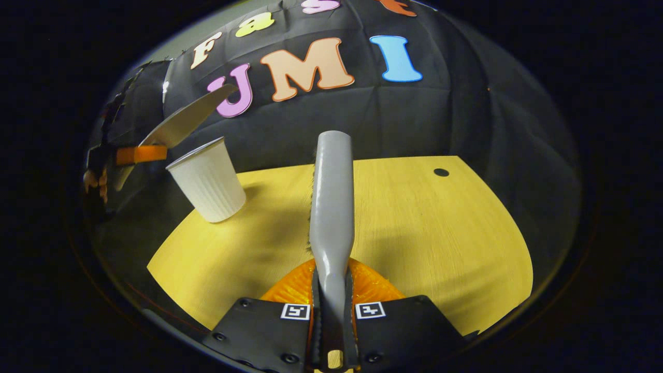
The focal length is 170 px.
Point (412, 291) vs point (250, 291), which is nearer the lens?
Point (412, 291)
How much is the distance from point (245, 294) to point (412, 291)? Roughly is fine.
235 mm
Where along the depth axis is point (234, 292), counting from the camera? Roughly is fine.
203 mm
